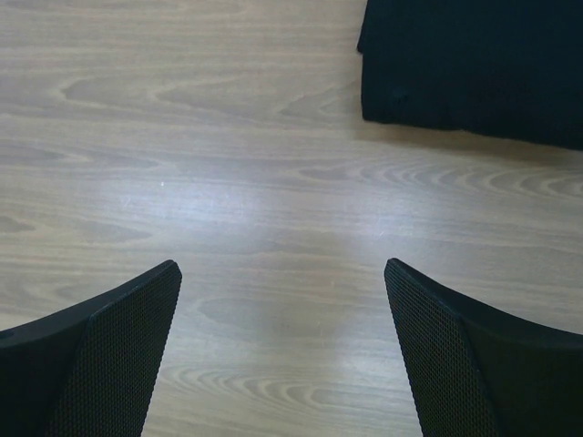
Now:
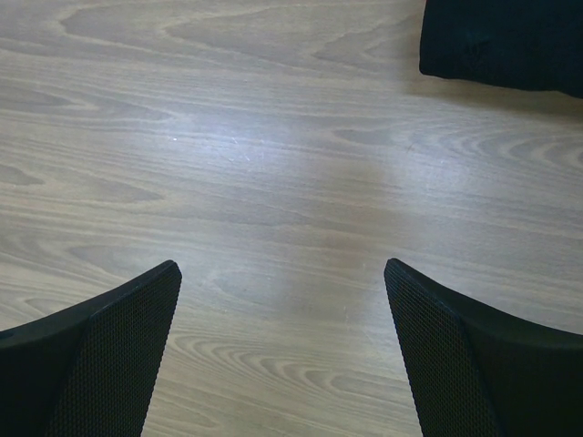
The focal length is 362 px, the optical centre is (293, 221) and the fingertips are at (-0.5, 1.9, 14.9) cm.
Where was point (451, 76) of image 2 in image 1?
[385, 122]
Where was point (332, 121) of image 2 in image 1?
[298, 163]
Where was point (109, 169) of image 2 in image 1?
[101, 213]
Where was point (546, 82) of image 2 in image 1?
[452, 123]
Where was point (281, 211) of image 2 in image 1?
[257, 240]
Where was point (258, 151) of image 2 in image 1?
[236, 190]
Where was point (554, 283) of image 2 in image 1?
[488, 285]
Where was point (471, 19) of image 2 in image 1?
[394, 80]
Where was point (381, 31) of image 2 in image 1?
[331, 93]
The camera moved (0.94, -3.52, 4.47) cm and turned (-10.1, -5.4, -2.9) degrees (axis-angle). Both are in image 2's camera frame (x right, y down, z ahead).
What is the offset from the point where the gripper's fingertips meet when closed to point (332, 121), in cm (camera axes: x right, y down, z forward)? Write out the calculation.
Same point in image 1: (298, 163)
Lens distortion: small
Without the rotation = (298, 163) rotated by (10.1, 5.4, 2.9) degrees = (338, 96)
Shift in y = 96 - 121 = -25 px
Pixels from centre = 96 - 221 = -125 px
Depth = (focal length × move down - pixels from centre × move ahead) / shift = (362 × (-3.52) - (-125) × 4.47) / (-25) = (-1274.24 - (-558.75)) / (-25) = -715.49 / (-25) = 28.6 cm
Right of the camera = (x - centre x) × depth / focal length = (332 - 293) × 28.6 / 362 = 3.1 cm
Down from the camera = (y - centre y) × depth / focal length = (121 - 221) × 28.6 / 362 = -7.9 cm
From the fingertips = (right, down, depth) - fingertips = (3.1, -7.9, 28.6) - (-0.5, 1.9, 14.9) = (3.6, -9.8, 13.7) cm
Between the fingers? no
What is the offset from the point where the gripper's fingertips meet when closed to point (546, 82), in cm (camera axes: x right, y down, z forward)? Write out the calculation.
Same point in image 1: (452, 123)
Lens distortion: small
Without the rotation = (452, 123) rotated by (10.1, 5.4, 2.9) degrees = (514, 54)
Shift in x = 514 - 546 = -32 px
Pixels from centre = 514 - 293 = 221 px
Depth = (focal length × move right - pixels from centre × move ahead) / shift = (362 × 0.94 - 221 × 4.47) / (-32) = (340.28 - 987.87) / (-32) = -647.59 / (-32) = 20.2 cm
Right of the camera ≈ 14.3 cm
Down from the camera ≈ -7.9 cm
From the fingertips = (right, down, depth) - fingertips = (14.3, -7.9, 20.2) - (-0.5, 1.9, 14.9) = (14.8, -9.8, 5.3) cm
Between the fingers? no
